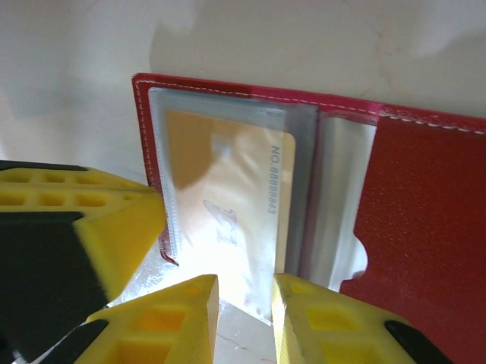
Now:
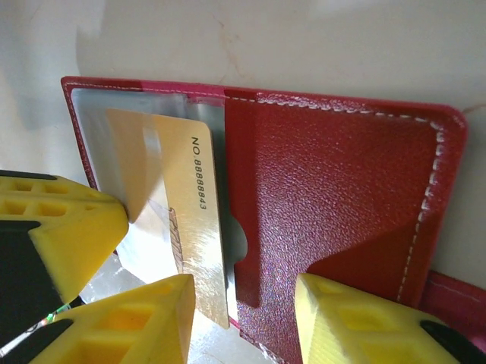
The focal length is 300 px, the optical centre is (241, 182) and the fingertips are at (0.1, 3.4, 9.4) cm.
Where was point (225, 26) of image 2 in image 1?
[384, 37]
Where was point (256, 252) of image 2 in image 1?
[378, 269]
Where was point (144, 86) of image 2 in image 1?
[254, 92]
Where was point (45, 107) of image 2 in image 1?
[85, 101]
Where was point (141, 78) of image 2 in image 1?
[252, 83]
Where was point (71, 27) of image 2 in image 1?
[148, 22]
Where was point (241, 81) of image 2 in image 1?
[392, 96]
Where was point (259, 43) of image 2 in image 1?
[430, 59]
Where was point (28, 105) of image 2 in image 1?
[62, 98]
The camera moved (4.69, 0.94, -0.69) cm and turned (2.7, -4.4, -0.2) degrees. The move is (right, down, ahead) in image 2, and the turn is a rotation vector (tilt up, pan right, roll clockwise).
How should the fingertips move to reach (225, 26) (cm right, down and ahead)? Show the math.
Match in image 1: (384, 37)
Lens distortion: small
Without the rotation = (384, 37) rotated by (-2.7, 4.4, 0.2) degrees = (410, 49)
Parallax in x = 410 - 225 = 185 px
Pixels from centre = 410 - 241 = 169 px
Depth = (focal length × move right - pixels from centre × move ahead) / parallax = (300 × 4.69 - 169 × (-0.69)) / 185 = (1407 - (-116.61)) / 185 = 1523.61 / 185 = 8.2 cm
Right of the camera = (x - centre x) × depth / focal length = (225 - 241) × 8.2 / 300 = -0.4 cm
Down from the camera = (y - centre y) × depth / focal length = (26 - 182) × 8.2 / 300 = -4.3 cm
Offset = (right, down, depth) - fingertips = (-0.4, -4.3, 8.2) - (0.1, 3.4, 9.4) = (-0.5, -7.7, -1.2) cm
Would closing now pinch that exact spot? no
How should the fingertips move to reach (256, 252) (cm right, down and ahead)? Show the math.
Match in image 1: (378, 269)
Lens distortion: small
Without the rotation = (378, 269) rotated by (-2.7, 4.4, 0.2) degrees = (409, 289)
Parallax in x = 409 - 256 = 153 px
Pixels from centre = 409 - 241 = 168 px
Depth = (focal length × move right - pixels from centre × move ahead) / parallax = (300 × 4.69 - 168 × (-0.69)) / 153 = (1407 - (-115.92)) / 153 = 1522.92 / 153 = 10.0 cm
Right of the camera = (x - centre x) × depth / focal length = (256 - 241) × 10.0 / 300 = 0.5 cm
Down from the camera = (y - centre y) × depth / focal length = (252 - 182) × 10.0 / 300 = 2.3 cm
Offset = (right, down, depth) - fingertips = (0.5, 2.3, 10.0) - (0.1, 3.4, 9.4) = (0.4, -1.1, 0.6) cm
Would closing now pinch that exact spot? maybe
